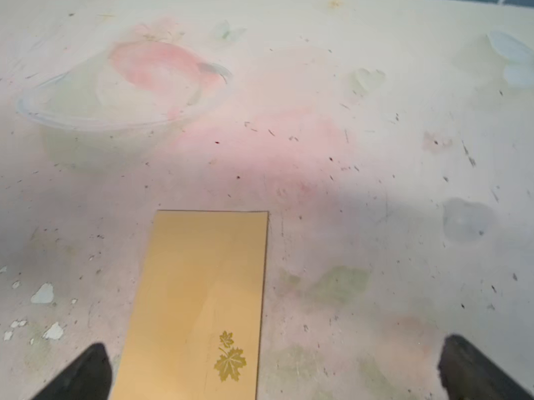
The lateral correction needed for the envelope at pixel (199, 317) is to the left.
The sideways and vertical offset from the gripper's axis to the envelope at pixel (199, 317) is 58 millimetres left and 145 millimetres down.
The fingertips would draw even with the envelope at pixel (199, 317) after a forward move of 136 millimetres.
